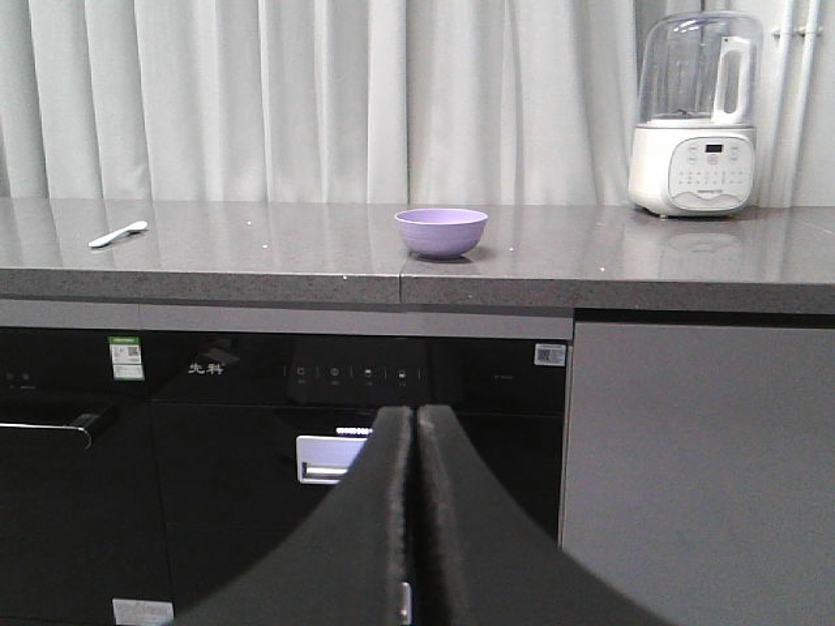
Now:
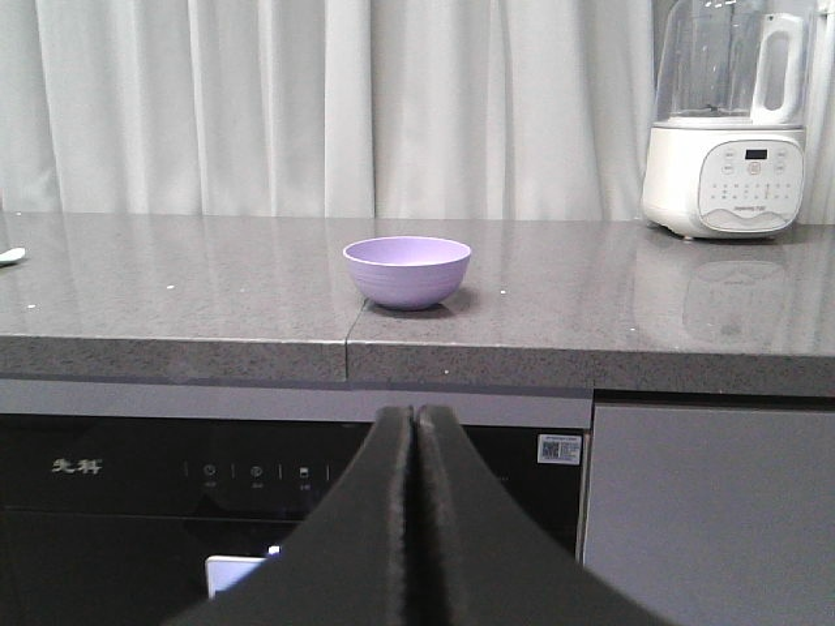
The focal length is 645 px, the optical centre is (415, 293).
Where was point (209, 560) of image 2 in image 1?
[298, 439]
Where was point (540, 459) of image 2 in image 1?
[536, 362]
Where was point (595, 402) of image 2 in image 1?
[575, 319]
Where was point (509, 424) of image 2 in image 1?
[514, 336]
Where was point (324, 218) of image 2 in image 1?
[366, 204]
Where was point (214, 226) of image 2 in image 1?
[280, 209]
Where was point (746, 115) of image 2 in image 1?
[709, 117]
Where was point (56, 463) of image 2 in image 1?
[191, 366]
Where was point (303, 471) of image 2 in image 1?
[367, 372]
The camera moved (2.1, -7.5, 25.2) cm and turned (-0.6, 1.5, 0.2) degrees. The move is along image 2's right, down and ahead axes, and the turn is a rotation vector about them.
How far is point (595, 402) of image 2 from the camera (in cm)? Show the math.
Match in image 1: (575, 319)
Lens distortion: small
Corrected for the turn = (575, 319) rotated by (0.6, -1.5, -0.2) degrees = (557, 312)
Shift in y = 312 - 402 = -90 px
Pixels from centre = 312 - 293 = 19 px
Depth = (focal length * move down - pixels from centre * move ahead) / shift = (645 * (-7.5) - 19 * 25.2) / (-90) = (-4837.5 - 478.8) / (-90) = -5316.3 / (-90) = 59.1 cm
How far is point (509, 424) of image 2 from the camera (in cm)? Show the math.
Match in image 1: (514, 336)
Lens distortion: small
Corrected for the turn = (514, 336) rotated by (0.6, -1.5, -0.2) degrees = (497, 329)
Shift in y = 329 - 424 = -95 px
Pixels from centre = 329 - 293 = 36 px
Depth = (focal length * move down - pixels from centre * move ahead) / shift = (645 * (-7.5) - 36 * 25.2) / (-95) = (-4837.5 - 907.2) / (-95) = -5744.7 / (-95) = 60.5 cm
